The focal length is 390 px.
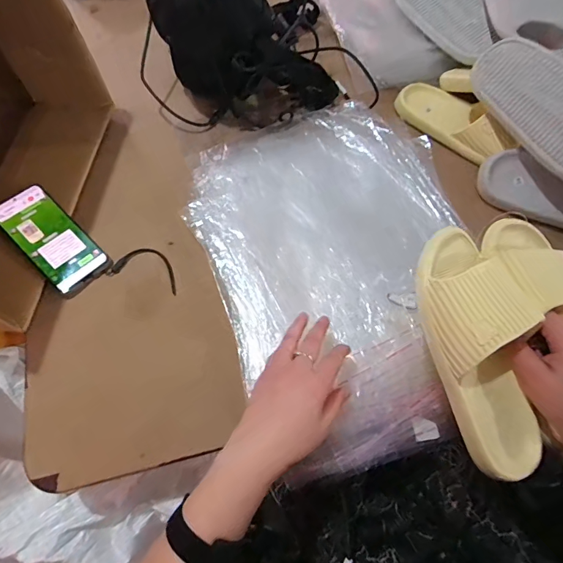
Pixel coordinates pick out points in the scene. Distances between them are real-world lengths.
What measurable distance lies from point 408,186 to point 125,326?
0.45 metres

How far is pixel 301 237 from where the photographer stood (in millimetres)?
552

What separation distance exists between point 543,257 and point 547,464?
8.72 inches

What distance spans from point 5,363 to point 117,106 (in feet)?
1.48

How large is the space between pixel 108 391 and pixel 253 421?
0.22 meters

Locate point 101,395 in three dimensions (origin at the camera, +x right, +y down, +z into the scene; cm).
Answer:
(-21.7, 13.8, 47.3)

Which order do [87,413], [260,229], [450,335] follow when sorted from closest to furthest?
[450,335] < [87,413] < [260,229]

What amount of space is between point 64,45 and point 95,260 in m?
0.31

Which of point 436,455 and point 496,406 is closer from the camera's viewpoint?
point 496,406

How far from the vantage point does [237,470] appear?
0.34 meters

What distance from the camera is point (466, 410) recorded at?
0.39 m

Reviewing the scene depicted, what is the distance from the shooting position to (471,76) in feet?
2.07

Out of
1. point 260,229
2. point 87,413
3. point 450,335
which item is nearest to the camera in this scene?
point 450,335

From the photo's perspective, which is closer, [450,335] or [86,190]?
[450,335]

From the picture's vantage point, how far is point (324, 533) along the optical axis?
1.631 feet

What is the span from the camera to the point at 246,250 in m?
0.53

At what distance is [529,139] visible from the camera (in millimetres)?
571

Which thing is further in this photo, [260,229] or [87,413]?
[260,229]

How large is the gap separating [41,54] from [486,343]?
0.69 m

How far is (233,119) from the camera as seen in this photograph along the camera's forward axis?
682 mm

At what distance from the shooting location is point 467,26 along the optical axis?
2.304 feet

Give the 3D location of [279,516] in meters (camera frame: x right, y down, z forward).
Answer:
(-0.003, 0.305, 0.507)

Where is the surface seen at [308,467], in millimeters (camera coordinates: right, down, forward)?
(29, 203, 426)
